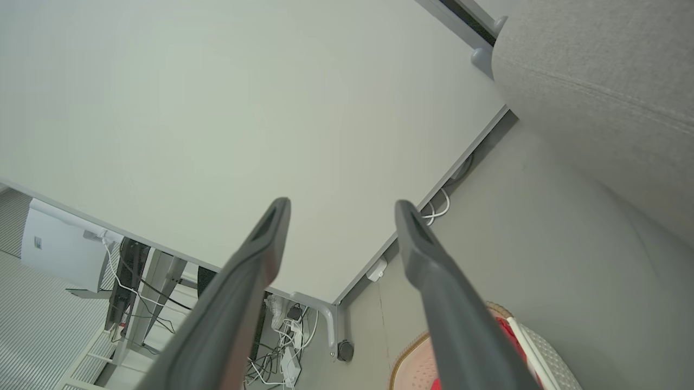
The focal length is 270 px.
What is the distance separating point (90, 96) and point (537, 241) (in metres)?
1.074

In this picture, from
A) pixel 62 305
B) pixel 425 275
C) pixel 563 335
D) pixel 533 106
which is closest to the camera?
pixel 425 275

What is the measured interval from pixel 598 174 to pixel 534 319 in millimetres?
314

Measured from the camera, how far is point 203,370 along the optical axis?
0.052 m

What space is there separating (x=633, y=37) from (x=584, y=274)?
0.412 meters

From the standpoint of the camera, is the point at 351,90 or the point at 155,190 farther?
the point at 155,190

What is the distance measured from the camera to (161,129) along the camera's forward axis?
2.204 feet

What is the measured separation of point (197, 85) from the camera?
0.626 metres

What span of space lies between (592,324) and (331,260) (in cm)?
68.7

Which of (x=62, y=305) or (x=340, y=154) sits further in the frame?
(x=62, y=305)

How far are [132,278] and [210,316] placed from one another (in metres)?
1.266

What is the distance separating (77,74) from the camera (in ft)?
1.942

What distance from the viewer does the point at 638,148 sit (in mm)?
191

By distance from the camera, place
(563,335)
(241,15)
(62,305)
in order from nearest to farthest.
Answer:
(563,335)
(241,15)
(62,305)

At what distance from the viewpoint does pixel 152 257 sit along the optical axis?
3.193 ft

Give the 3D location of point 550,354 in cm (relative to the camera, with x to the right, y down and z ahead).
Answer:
(27.8, 21.9, 34.4)

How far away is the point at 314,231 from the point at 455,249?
16.74 inches

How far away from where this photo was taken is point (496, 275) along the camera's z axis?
1.923 ft

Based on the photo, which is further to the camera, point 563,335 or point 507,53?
point 563,335

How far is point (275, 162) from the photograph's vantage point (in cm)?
73.3

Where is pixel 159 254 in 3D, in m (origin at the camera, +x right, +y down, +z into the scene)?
(-0.699, 0.235, 0.988)

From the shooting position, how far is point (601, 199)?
467 millimetres

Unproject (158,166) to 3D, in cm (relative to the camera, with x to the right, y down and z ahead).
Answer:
(-51.2, -7.2, 72.1)
